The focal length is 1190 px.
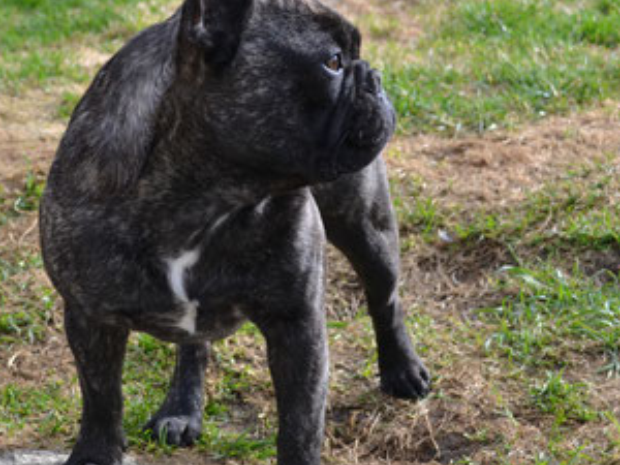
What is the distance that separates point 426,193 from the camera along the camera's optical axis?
5.91 m

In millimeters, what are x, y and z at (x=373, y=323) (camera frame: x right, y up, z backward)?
(242, -353, -4695)

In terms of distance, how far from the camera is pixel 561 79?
7.03m

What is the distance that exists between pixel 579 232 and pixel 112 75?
267cm

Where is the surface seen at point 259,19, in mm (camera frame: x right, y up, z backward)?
(-128, 542, -3011)

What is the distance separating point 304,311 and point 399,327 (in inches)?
45.2

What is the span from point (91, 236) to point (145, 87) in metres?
0.44

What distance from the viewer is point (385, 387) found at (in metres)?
4.61

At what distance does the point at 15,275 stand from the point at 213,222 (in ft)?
8.01

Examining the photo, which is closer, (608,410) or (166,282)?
(166,282)

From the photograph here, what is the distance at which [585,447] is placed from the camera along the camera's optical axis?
166 inches

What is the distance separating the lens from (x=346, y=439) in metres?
4.46

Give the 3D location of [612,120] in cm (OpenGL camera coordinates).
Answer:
(160, 60, -650)

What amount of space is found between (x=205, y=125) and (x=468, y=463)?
1.78m

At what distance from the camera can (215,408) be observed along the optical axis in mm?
4614

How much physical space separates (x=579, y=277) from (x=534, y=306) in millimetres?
309

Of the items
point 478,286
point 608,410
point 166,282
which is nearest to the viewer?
point 166,282

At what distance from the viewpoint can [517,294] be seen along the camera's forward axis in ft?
17.0

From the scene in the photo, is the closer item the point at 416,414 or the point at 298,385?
the point at 298,385

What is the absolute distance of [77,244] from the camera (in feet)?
10.7

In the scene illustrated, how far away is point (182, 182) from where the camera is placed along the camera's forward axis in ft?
10.4

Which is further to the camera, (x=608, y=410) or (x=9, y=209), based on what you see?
(x=9, y=209)

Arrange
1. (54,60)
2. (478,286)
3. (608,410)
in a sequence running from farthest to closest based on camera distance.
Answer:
(54,60)
(478,286)
(608,410)
